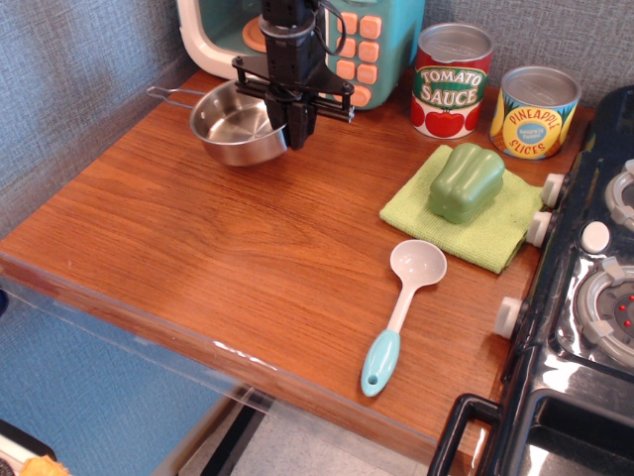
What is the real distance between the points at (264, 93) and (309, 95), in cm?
3.6
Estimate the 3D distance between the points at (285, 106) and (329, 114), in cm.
4.2
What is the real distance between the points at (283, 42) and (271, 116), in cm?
7.8
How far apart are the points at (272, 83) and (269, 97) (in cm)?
1.2
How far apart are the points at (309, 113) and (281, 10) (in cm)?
8.5
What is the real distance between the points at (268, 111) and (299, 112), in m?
0.029
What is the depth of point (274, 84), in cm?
47.2
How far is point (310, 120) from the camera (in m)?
0.475
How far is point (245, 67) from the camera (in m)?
0.469
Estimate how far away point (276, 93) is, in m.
0.475
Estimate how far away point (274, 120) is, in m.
0.487
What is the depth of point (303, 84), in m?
0.454
